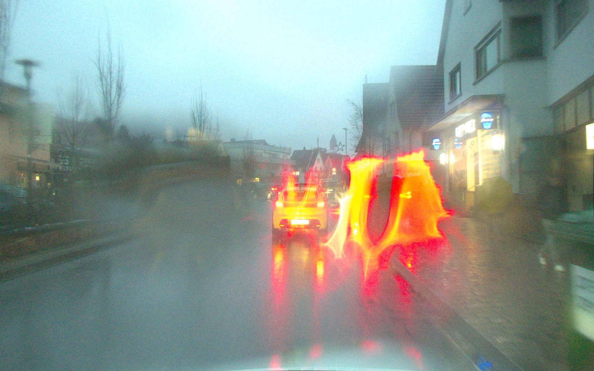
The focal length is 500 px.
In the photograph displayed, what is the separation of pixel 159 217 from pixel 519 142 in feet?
40.5

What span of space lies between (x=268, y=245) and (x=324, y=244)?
9.43 ft

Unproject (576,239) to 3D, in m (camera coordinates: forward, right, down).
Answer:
(3.22, 1.77, 0.35)

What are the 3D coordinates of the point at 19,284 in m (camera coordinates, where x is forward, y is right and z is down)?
(7.49, -4.23, 1.47)

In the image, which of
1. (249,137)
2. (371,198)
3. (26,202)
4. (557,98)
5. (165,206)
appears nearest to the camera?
(26,202)

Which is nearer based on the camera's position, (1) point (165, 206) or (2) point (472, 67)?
(2) point (472, 67)

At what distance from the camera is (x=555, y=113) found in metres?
14.5

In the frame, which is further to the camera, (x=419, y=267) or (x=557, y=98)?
(x=557, y=98)

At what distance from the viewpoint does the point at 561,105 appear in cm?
1372

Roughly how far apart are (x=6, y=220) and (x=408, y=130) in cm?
2807

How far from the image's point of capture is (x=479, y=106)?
1649 centimetres

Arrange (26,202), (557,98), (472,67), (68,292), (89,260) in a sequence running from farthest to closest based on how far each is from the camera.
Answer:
(472,67)
(557,98)
(26,202)
(89,260)
(68,292)

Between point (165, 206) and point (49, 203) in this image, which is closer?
point (49, 203)

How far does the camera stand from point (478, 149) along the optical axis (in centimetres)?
1899

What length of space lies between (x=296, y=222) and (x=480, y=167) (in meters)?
7.63

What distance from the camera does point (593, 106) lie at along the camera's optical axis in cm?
1076

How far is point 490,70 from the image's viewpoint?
16.4 meters

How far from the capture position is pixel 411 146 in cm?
3490

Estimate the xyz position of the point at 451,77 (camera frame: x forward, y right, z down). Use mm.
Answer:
(21986, 6568, -4393)

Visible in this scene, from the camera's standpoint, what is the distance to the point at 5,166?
36.7 metres

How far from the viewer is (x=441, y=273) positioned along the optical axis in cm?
842

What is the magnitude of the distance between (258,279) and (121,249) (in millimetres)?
4999

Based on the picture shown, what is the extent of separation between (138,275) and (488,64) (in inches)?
545
